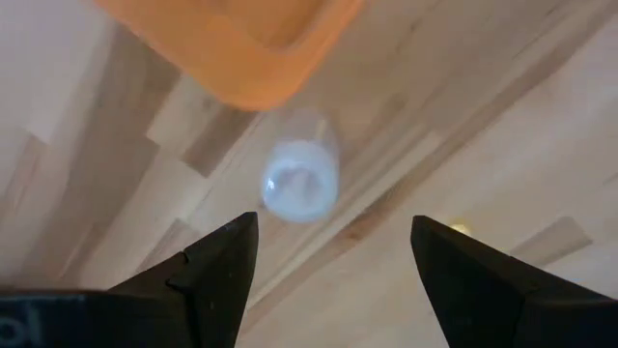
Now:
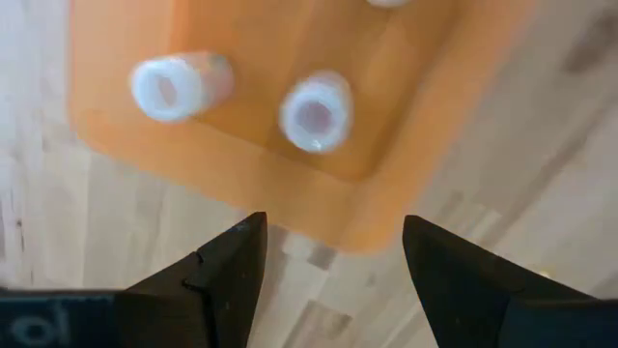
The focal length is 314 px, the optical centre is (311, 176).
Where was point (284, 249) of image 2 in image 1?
[151, 134]
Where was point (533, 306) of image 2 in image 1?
on the gripper
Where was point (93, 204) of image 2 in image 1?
out of view
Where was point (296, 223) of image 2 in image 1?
[176, 95]
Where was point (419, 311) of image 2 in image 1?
[314, 253]
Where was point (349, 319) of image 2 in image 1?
hidden
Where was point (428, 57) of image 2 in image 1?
out of view
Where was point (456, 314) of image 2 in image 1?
on the gripper
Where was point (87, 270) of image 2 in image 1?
out of view
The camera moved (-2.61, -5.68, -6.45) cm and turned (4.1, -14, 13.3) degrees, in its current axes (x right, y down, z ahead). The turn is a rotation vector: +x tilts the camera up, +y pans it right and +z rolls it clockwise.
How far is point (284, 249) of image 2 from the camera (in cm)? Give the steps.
Match in image 1: (151, 134)
Lens distortion: small
Without the rotation = (151, 134) rotated by (-4.1, 14, -13.3) degrees = (236, 185)
Parallax in y = 185 − 249 = -64 px
Pixels from centre = 185 − 176 = 9 px
Depth = (focal length × move down − pixels from centre × move ahead) ÷ parallax = (314 × (-5.68) − 9 × (-6.45)) ÷ (-64) = (-1783.52 − (-58.05)) ÷ (-64) = -1725.47 ÷ (-64) = 27.0 cm
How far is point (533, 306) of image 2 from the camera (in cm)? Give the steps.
Match in image 1: it moves with the camera, so can't triangulate
Estimated depth ≈ 5.0 cm
